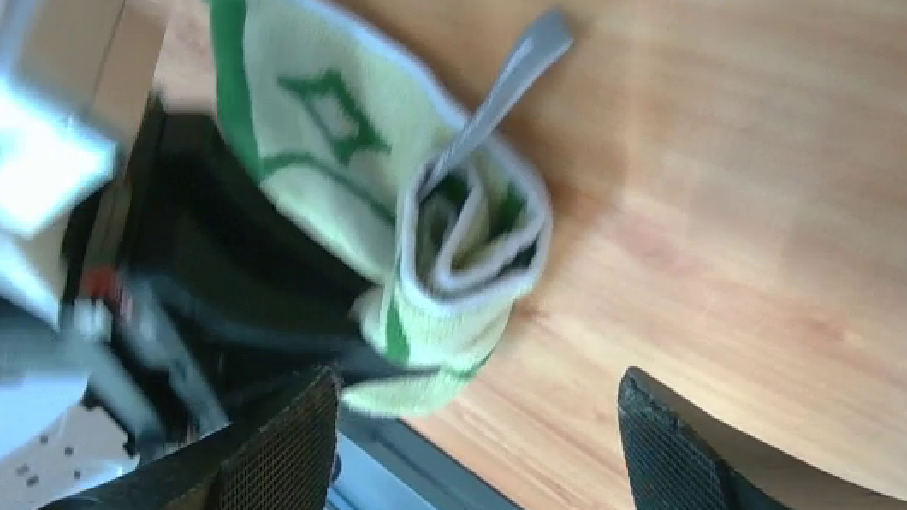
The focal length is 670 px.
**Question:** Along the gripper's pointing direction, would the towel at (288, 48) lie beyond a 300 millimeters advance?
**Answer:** No

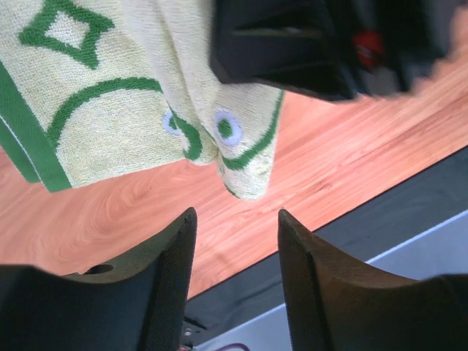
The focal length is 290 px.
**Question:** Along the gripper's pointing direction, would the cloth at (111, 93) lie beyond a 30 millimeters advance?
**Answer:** Yes

